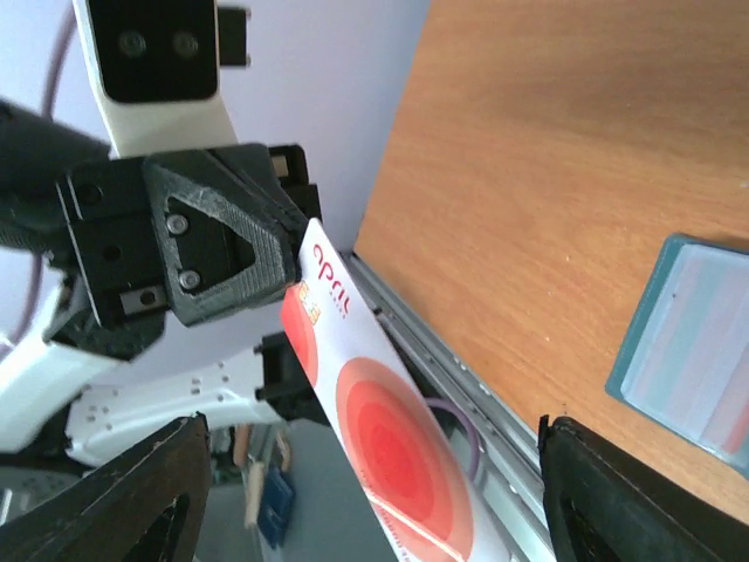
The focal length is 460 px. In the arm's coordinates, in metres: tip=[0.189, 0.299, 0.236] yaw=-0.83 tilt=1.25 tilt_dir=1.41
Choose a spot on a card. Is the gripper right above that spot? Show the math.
Card: at (430, 512)
Spot straight below the gripper: (428, 442)
Offset right in the picture ≈ -0.009 m
Offset up in the picture ≈ -0.015 m
Picture right, in the arm's axes = (cos(yaw), sin(yaw)) = (cos(-0.83), sin(-0.83)) = (0.675, -0.738)
Picture up, in the arm's axes = (-sin(yaw), cos(yaw)) = (0.738, 0.675)
Move = offset right × picture right + offset up × picture up = -0.009 × (0.675, -0.738) + (-0.015) × (0.738, 0.675) = (-0.017, -0.003) m
Target = tip + move = (0.189, 0.299) + (-0.017, -0.003) = (0.172, 0.296) m
Distance to move = √((-0.017)² + (-0.003)²) = 0.017 m
Lined up (within 0.02 m)? 0.017 < 0.02, so yes
